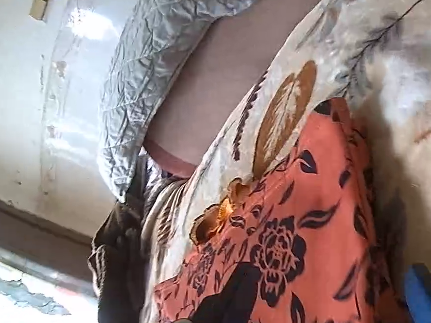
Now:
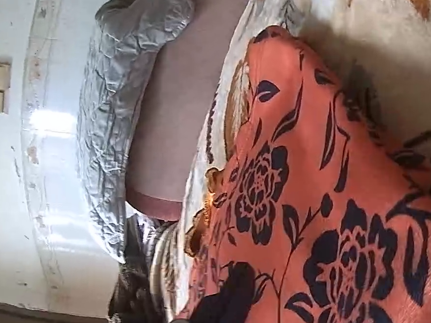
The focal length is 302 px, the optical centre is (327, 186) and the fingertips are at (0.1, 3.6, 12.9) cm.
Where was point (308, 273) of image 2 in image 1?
out of view
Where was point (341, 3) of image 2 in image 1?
[410, 131]
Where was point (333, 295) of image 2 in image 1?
out of view
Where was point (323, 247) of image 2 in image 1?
out of view
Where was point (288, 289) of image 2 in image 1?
out of view
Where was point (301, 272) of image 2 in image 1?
out of view
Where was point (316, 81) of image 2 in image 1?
[353, 221]
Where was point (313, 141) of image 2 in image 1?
[333, 269]
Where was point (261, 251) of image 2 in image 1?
[265, 309]
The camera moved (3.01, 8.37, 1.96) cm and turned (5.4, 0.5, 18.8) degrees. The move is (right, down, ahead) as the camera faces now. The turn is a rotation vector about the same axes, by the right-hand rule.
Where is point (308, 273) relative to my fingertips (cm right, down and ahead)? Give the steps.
Same point in image 1: out of view, so can't triangulate
Estimated depth ≈ 13.8 cm
Right of the camera = (x - centre x) * depth / focal length = (308 - 327) * 13.8 / 302 = -0.9 cm
Down from the camera = (y - centre y) * depth / focal length = (273 - 186) * 13.8 / 302 = 4.0 cm
Offset = (right, down, depth) - fingertips = (-0.9, 4.0, 13.8) - (0.1, 3.6, 12.9) = (-1.0, 0.4, 0.9) cm
Between the fingers? maybe
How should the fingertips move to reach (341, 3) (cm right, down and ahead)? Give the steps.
Same point in image 1: (410, 131)
Lens distortion: too large to triangulate
Estimated depth ≈ 16.7 cm
Right of the camera ≈ 0.8 cm
Down from the camera ≈ -11.7 cm
Offset = (right, down, depth) - fingertips = (0.8, -11.7, 16.7) - (0.1, 3.6, 12.9) = (0.7, -15.3, 3.8) cm
Between the fingers? no
